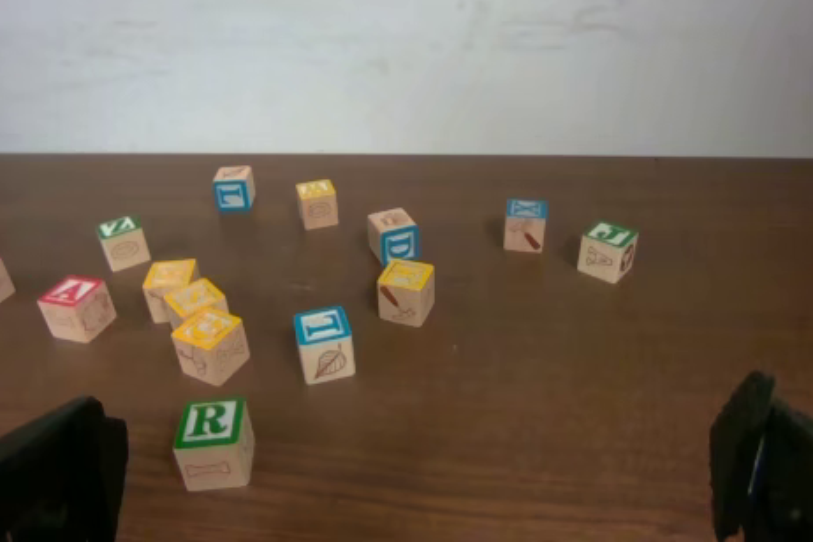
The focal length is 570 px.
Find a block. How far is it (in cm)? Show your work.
Location: (212, 447)
Edges: (209, 402), (218, 487)
Apparent size = sqrt((218 - 209)^2 + (487 - 402)^2) = 85 px
True size ≈ 4.1 cm
Distance from the camera = focal length * true size / apparent size = 570 * 4.1 / 85 = 27.5 cm
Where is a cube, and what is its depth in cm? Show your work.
Location: (74, 305)
Edges: (49, 330), (106, 289)
Apparent size = sqrt((106 - 49)^2 + (330 - 289)^2) = 70 px
True size ≈ 4.5 cm
Distance from the camera = focal length * true size / apparent size = 570 * 4.5 / 70 = 36.6 cm
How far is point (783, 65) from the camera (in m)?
0.558
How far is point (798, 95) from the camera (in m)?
0.571
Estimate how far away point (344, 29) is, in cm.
58.4
